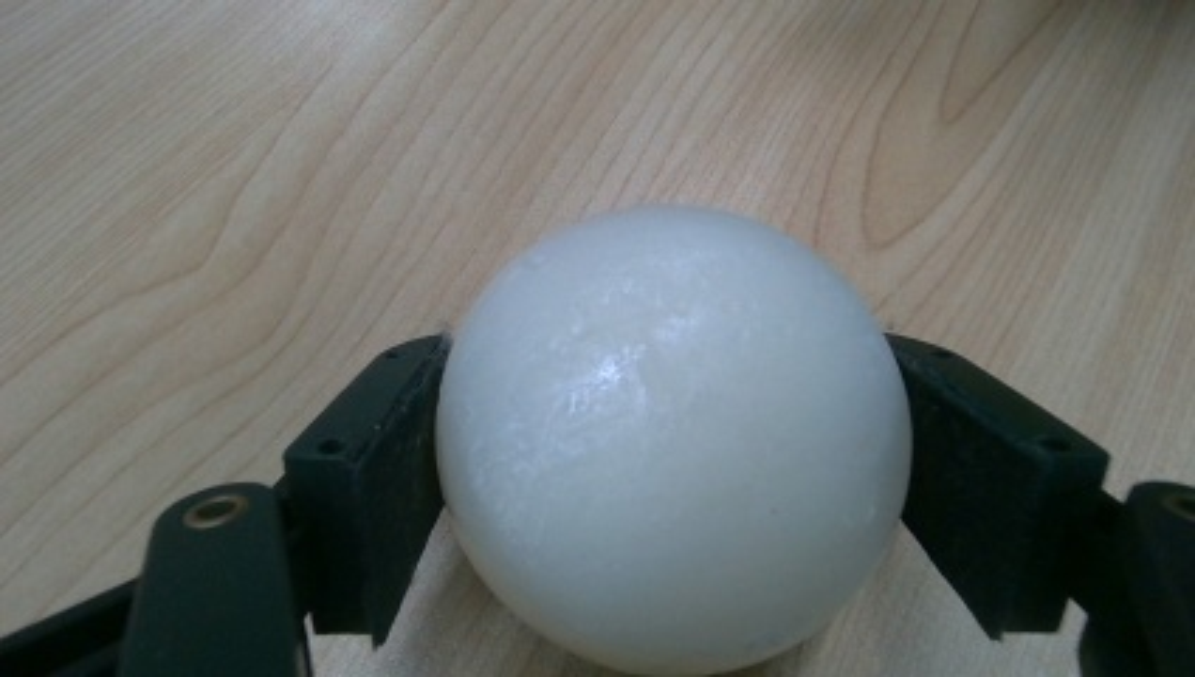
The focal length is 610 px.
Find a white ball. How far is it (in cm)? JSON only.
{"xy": [675, 421], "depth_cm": 6.8}
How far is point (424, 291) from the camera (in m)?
0.125
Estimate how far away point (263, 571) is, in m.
0.055
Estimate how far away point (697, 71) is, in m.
0.144
